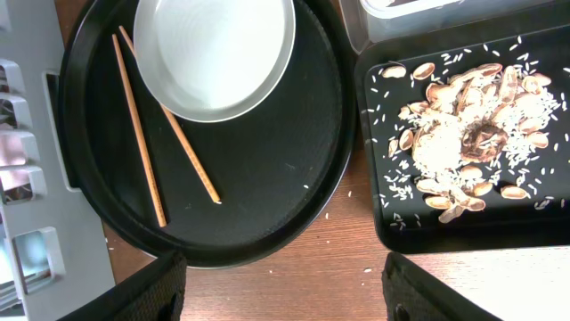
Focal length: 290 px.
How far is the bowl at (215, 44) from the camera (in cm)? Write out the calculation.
Actual size ≈ 17.3 cm
Edge pixels: (137, 61), (288, 61)
Apparent size = 288 - 137 = 151 px
Distance = focal length * actual size / apparent size = 290 * 17.3 / 151 = 33.2 cm
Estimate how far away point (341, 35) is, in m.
0.280
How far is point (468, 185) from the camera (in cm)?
26.9
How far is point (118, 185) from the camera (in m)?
0.370
